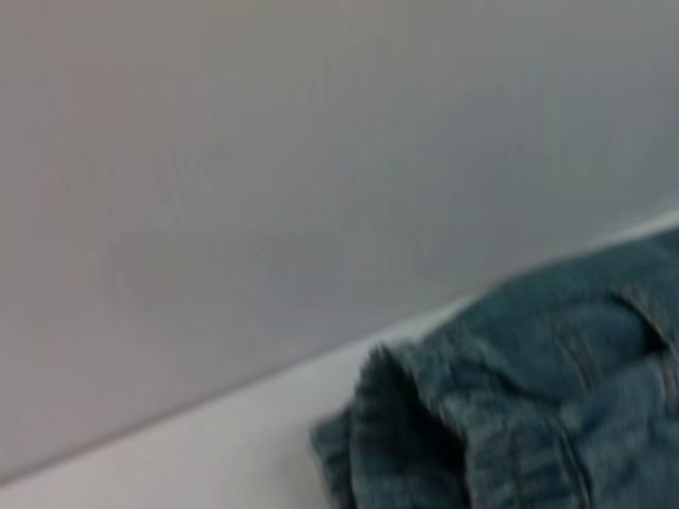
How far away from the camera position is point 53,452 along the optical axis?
0.31 meters

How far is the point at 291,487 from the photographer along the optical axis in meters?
0.30

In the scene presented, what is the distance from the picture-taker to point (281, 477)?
301mm

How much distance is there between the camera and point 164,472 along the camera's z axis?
31.0 centimetres

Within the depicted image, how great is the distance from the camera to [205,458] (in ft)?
1.03
